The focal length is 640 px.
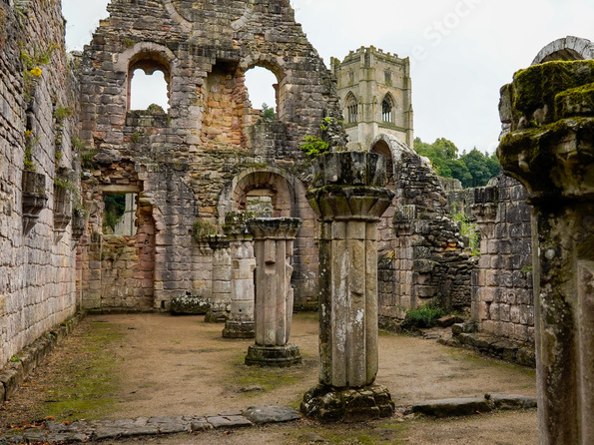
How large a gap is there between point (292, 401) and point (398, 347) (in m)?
4.42

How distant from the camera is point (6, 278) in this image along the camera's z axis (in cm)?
752

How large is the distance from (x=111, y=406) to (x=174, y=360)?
9.84 ft

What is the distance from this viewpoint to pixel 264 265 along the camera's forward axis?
941 cm

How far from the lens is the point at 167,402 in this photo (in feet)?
22.3

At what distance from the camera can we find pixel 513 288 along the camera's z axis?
30.6 ft

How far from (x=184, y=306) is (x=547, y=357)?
14.9 m

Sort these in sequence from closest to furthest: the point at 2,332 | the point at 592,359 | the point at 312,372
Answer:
1. the point at 592,359
2. the point at 2,332
3. the point at 312,372

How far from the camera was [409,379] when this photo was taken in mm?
7793

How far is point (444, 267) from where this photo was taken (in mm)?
13345

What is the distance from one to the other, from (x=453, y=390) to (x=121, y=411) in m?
3.54

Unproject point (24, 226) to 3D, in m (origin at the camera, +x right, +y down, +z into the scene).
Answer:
(-3.53, 0.05, 8.64)

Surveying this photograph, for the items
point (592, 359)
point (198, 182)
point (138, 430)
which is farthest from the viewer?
point (198, 182)

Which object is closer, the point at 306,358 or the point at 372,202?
the point at 372,202

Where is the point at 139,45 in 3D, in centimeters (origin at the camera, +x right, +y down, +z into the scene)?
(-433, -491, 1796)

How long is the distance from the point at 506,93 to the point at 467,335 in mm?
7827

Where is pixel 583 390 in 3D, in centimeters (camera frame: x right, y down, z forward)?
(113, 66, 243)

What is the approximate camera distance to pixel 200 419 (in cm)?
580

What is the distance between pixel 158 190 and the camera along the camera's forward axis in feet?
58.4

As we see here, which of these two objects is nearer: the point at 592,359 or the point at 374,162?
the point at 592,359

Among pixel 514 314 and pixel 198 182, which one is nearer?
pixel 514 314

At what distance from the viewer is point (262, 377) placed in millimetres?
8141

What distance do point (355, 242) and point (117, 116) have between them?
13351mm
